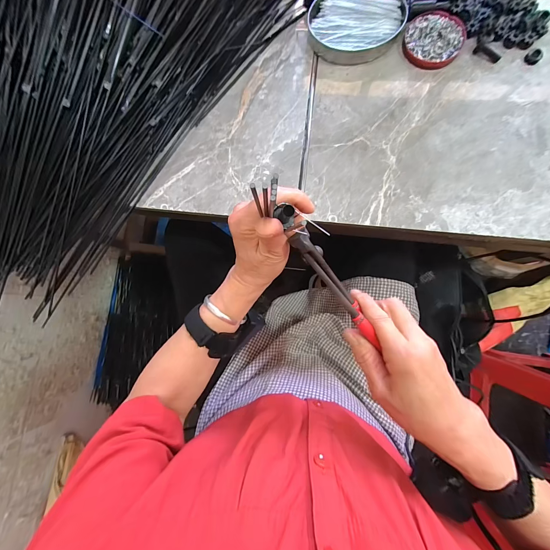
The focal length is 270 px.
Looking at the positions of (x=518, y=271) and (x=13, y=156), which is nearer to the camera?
(x=13, y=156)

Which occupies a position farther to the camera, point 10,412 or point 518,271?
point 10,412

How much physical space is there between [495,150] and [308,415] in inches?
16.62

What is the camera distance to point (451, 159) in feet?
1.228

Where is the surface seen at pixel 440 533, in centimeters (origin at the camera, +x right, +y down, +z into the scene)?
(12.8, 20.1, 21.6)

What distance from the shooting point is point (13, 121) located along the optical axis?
1.128 feet

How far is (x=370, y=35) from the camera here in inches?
15.27

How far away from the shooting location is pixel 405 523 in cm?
21.0

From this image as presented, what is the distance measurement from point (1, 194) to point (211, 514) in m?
0.451

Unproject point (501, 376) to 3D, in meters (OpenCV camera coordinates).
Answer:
(0.705, 0.316, 0.860)

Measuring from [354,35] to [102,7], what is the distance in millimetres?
341

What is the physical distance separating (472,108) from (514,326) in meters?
0.451

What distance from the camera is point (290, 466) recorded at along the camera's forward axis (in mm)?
241

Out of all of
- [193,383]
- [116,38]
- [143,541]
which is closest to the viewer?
[143,541]

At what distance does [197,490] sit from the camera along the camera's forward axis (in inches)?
8.63

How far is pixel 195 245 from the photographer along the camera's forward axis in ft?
1.755

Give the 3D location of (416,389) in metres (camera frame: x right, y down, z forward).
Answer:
(0.115, 0.093, 0.224)

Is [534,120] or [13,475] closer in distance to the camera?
[534,120]

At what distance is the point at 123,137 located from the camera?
1.244 feet

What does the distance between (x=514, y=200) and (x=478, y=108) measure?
0.138 m

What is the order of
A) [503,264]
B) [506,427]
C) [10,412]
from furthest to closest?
[506,427], [10,412], [503,264]

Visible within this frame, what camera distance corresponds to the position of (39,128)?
352 millimetres

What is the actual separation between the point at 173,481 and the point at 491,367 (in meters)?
1.050
